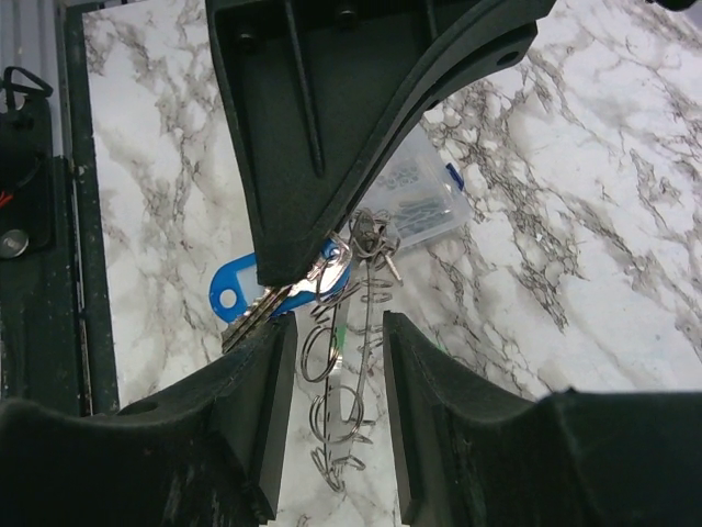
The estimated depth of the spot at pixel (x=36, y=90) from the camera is 0.471m.
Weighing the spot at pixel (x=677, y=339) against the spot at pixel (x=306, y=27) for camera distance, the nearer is the spot at pixel (x=306, y=27).
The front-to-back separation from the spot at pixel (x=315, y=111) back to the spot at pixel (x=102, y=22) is 0.402m.
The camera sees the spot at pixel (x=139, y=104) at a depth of 0.477m.
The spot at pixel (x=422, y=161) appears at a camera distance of 0.396m.
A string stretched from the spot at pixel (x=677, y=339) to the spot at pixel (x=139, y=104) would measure 0.584m.
